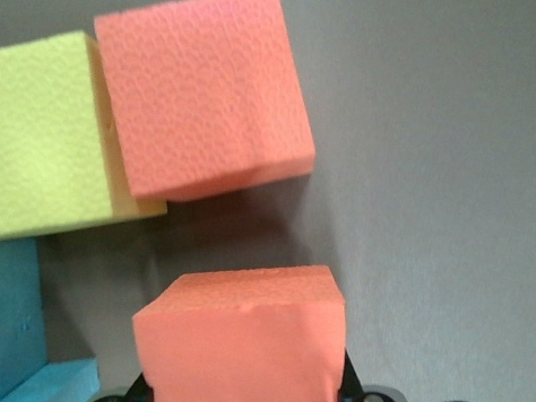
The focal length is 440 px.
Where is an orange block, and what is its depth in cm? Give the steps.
Pixel: (240, 347)
Edges: (144, 374), (341, 367)
Size in pixels = sqrt((341 - 144)^2 + (374 - 367)^2) = 197 px
Actual size ≈ 5.5 cm
Depth = focal length * actual size / size in pixels = 440 * 5.5 / 197 = 12.3 cm
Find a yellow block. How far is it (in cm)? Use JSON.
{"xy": [19, 154], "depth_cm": 13.6}
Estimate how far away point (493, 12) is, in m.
0.197
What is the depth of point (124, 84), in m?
0.136
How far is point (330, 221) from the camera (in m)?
0.196
